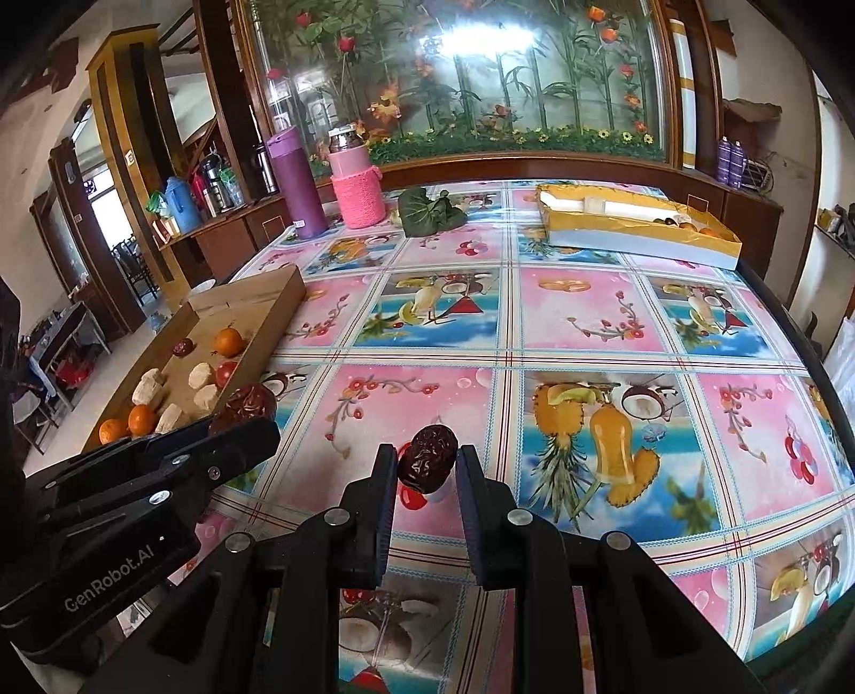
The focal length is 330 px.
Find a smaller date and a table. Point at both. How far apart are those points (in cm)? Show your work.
Smaller date: at (427, 457), depth ≈ 11.4 cm
Table: at (588, 331), depth ≈ 24.5 cm
Offset in the image plane ≈ 14.8 cm
Depth offset = 24.5 − 11.4 = 13.1 cm
Straight-line distance = √(offset in the image plane² + depth offset²) = √(14.8² + 13.1²) = 19.8 cm
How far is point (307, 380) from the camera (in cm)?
26.1
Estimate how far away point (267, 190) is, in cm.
141.7
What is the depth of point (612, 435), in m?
0.174
